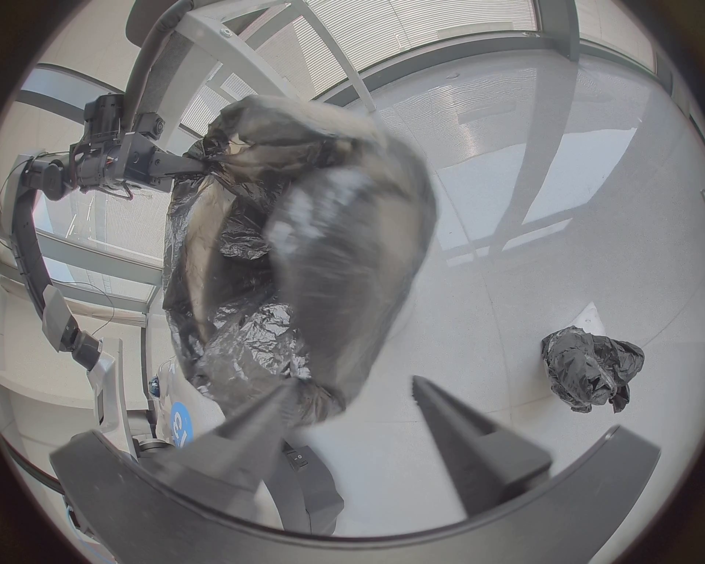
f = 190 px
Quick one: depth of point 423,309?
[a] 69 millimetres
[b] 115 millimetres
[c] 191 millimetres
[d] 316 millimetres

[d]

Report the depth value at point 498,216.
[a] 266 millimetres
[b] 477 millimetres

[a]

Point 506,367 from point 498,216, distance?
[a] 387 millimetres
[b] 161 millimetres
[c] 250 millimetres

[c]

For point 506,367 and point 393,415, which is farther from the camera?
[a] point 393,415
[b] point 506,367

[a]

